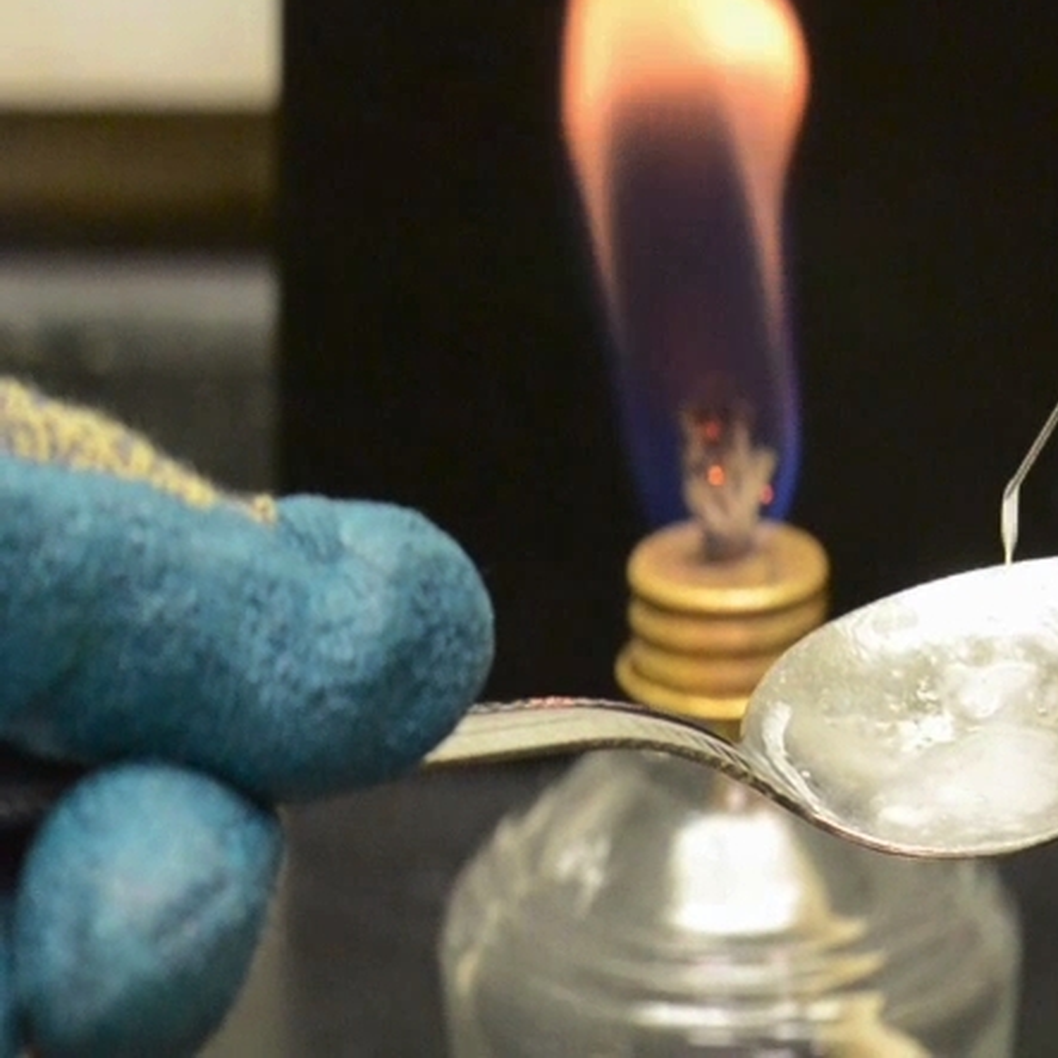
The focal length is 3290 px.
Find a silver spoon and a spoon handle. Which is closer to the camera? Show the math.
Silver spoon: pixel (942, 710), depth ~ 33.7 cm
Spoon handle: pixel (593, 732), depth ~ 28.8 cm
Compare the depths: 28.8 < 33.7
Closer: spoon handle
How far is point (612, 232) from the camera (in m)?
0.453
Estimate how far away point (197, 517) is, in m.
0.250
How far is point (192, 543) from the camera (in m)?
0.248
